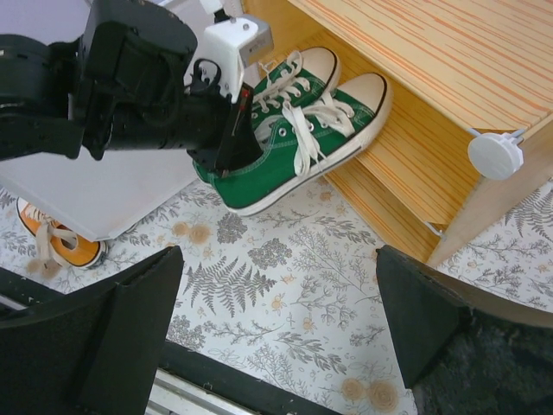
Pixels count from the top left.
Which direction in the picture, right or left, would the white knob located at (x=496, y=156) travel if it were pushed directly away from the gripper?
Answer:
Right
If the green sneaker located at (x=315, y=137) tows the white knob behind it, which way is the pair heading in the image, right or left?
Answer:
Left
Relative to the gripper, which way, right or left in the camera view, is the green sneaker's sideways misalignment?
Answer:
Right
